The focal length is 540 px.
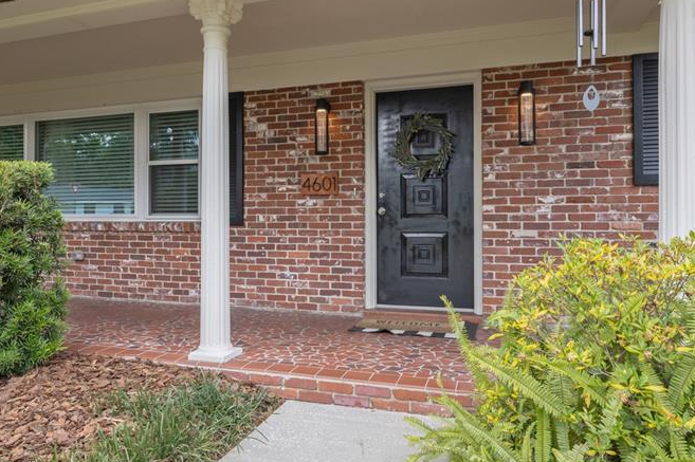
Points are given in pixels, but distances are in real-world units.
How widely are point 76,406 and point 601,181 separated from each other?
401 centimetres

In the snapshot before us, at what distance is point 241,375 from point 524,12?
3.40 meters

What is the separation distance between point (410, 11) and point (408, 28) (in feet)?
1.22

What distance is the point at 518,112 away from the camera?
14.8 ft

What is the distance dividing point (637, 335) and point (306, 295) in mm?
3519

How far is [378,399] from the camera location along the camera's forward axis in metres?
2.90

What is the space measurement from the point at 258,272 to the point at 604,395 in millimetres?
3826

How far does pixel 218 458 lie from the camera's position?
2261mm

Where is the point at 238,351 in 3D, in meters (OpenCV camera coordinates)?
(-0.73, 0.80, 3.53)

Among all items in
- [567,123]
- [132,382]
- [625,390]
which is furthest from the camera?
[567,123]

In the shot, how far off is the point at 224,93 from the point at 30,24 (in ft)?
5.91

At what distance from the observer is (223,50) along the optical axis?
3.46 meters

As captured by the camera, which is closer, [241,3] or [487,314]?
[241,3]

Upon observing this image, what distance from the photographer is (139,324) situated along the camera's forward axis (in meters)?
4.44

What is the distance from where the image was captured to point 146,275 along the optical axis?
218 inches

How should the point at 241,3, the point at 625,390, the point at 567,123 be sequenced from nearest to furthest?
the point at 625,390 < the point at 241,3 < the point at 567,123

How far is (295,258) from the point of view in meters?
5.09

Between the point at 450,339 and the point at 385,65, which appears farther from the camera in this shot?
the point at 385,65

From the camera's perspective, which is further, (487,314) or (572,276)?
(487,314)

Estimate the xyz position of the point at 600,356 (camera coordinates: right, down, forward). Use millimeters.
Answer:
(801, 401, 1812)

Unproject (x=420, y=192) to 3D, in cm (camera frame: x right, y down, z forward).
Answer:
(64, -34, 488)

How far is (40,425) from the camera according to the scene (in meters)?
2.37

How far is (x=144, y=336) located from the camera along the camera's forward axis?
3.99 metres
